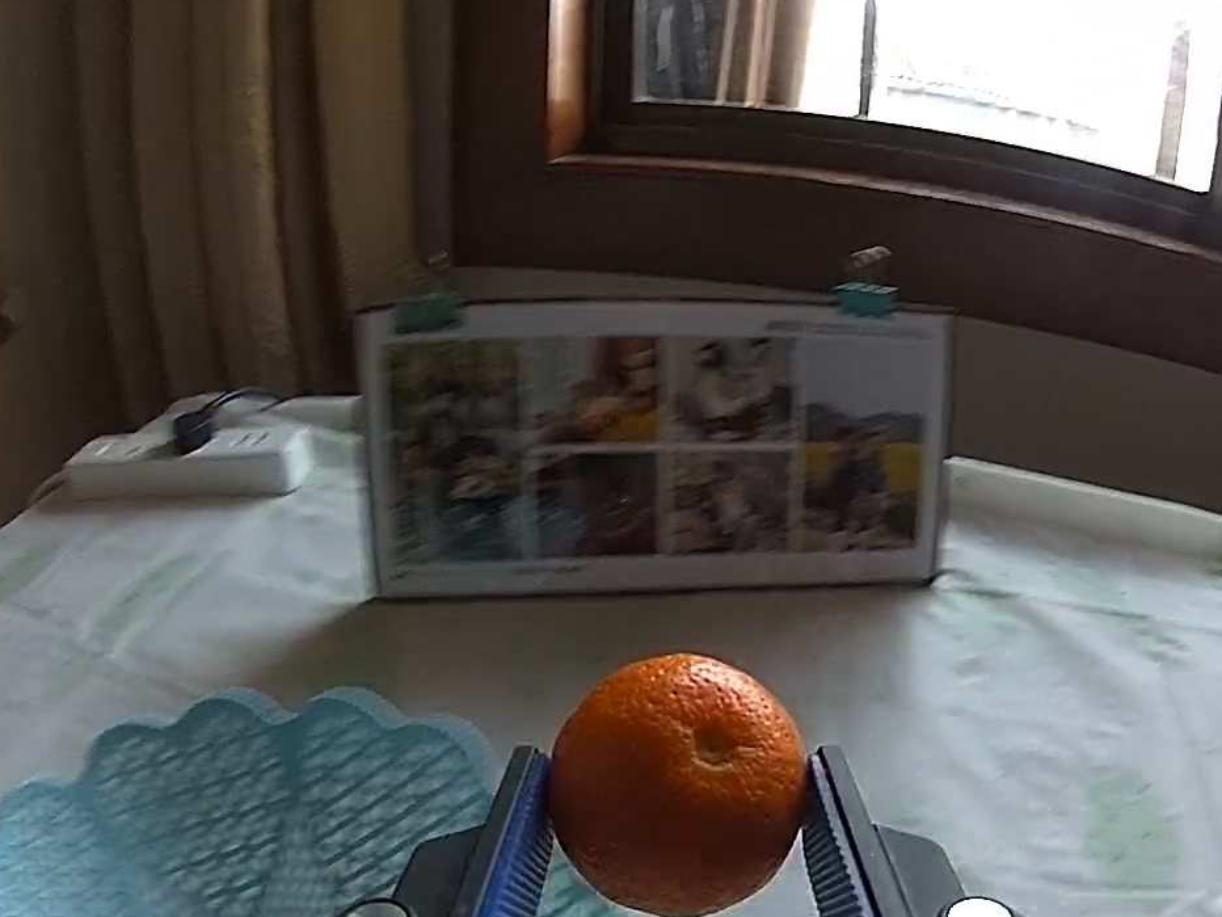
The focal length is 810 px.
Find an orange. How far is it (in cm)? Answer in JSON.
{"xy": [677, 772], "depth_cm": 10.6}
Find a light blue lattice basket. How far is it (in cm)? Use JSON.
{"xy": [203, 836], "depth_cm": 22.7}
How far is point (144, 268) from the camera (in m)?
0.68
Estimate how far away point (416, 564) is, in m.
0.38
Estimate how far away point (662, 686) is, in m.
0.11
